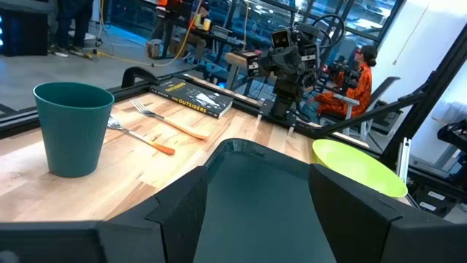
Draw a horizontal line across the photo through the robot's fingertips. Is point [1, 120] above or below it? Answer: Above
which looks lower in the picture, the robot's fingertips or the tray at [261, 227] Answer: The tray at [261, 227]
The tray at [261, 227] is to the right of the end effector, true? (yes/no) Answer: Yes
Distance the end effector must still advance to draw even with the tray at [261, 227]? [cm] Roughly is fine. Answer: 17 centimeters
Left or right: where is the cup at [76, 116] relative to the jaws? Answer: Left
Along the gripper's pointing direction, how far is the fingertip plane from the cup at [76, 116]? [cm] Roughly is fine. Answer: 15 centimeters
